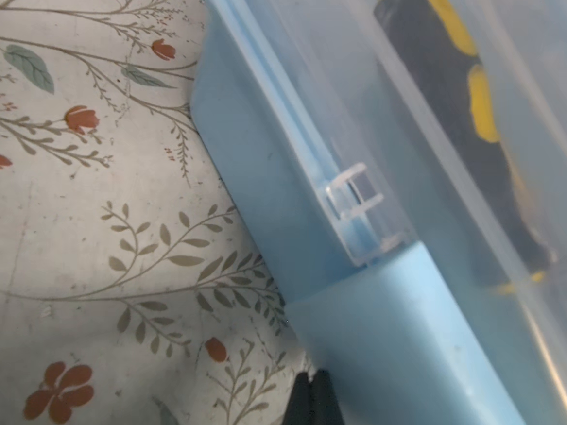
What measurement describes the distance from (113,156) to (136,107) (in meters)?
0.025

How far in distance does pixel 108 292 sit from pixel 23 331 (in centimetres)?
2.4

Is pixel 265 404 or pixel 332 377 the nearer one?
pixel 332 377

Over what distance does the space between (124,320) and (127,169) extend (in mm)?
56

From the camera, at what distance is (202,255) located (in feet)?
0.463

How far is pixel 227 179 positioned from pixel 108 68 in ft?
0.232

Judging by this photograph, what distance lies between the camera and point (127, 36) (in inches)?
6.35

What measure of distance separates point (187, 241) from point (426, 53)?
0.358ft

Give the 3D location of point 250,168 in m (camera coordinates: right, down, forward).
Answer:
(-0.012, -0.016, 0.131)

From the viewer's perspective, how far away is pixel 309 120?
8.6 cm

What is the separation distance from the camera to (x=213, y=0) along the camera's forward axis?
90mm

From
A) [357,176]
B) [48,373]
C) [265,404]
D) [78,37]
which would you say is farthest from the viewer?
[78,37]

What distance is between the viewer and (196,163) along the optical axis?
154mm

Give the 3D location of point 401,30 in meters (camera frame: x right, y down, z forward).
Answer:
(0.031, -0.044, 0.081)

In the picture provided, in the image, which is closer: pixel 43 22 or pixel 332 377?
pixel 332 377

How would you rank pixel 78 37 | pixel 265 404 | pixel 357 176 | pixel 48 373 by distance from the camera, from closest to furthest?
pixel 357 176
pixel 48 373
pixel 265 404
pixel 78 37

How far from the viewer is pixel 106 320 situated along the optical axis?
121 millimetres

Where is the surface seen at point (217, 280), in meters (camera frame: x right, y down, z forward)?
(-0.027, 0.026, 0.140)

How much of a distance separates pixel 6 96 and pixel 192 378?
121 mm

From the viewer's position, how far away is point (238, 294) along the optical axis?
0.142 metres

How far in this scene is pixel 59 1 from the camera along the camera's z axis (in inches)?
6.05

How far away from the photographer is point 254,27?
87mm

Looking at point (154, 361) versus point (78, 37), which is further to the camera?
point (78, 37)
